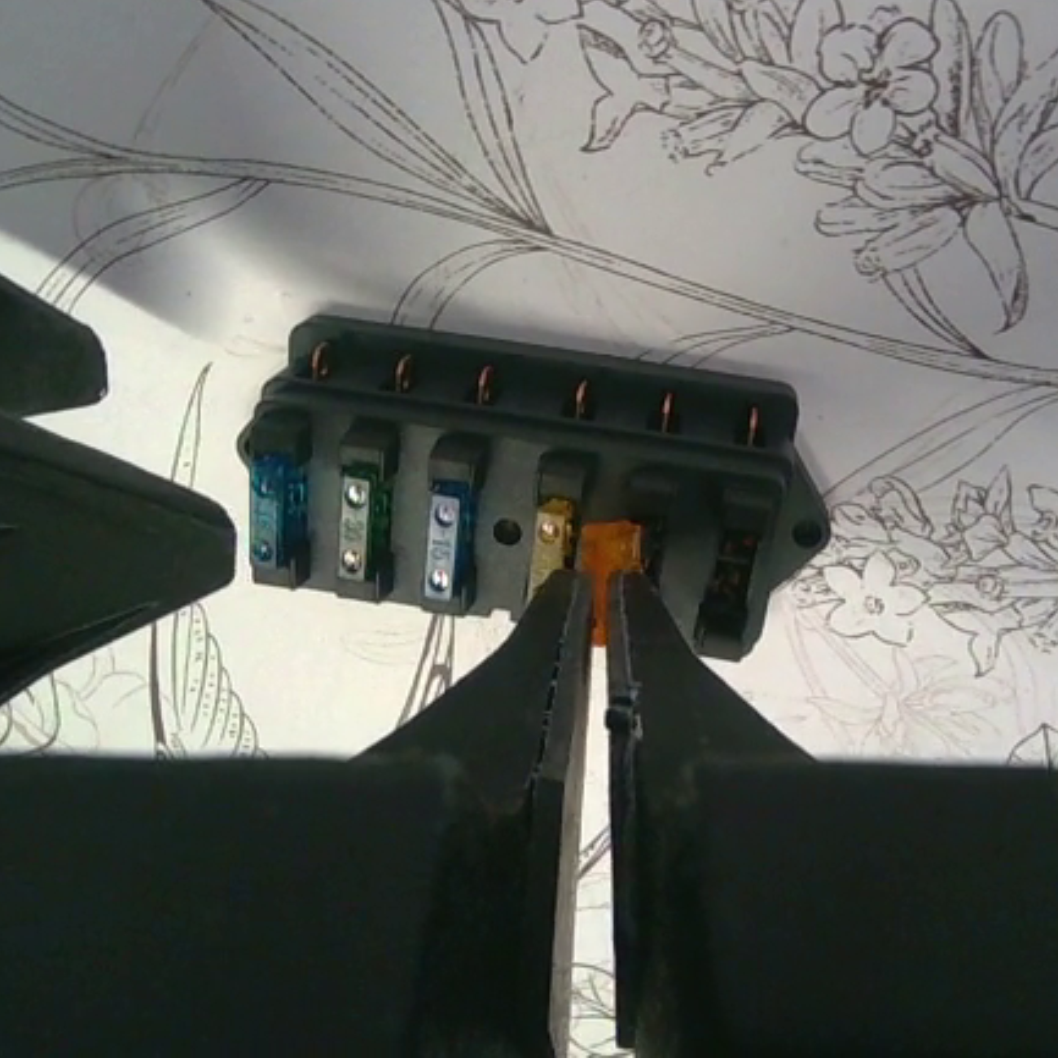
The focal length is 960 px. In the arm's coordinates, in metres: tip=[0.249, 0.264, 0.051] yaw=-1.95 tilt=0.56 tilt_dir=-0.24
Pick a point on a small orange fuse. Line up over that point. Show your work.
Small orange fuse: at (614, 543)
Spot straight below the gripper: (583, 555)
Gap right in the picture ~ 0.006 m
Gap up in the picture ~ 0.004 m
Picture right, in the arm's axes = (cos(yaw), sin(yaw)) = (cos(-1.95), sin(-1.95)) = (-0.370, -0.929)
Picture up, in the arm's axes = (-sin(yaw), cos(yaw)) = (0.929, -0.370)
Move = gap right * picture right + gap up * picture up = 0.006 * (-0.370, -0.929) + 0.004 * (0.929, -0.370) = (0.001, -0.007) m
Target = tip + move = (0.249, 0.264) + (0.001, -0.007) = (0.250, 0.257) m
Length of the move = sqrt(0.001**2 + (-0.007)**2) = 0.007 m
Lined up to begin with (within 0.02 m)? 0.007 < 0.02, so yes
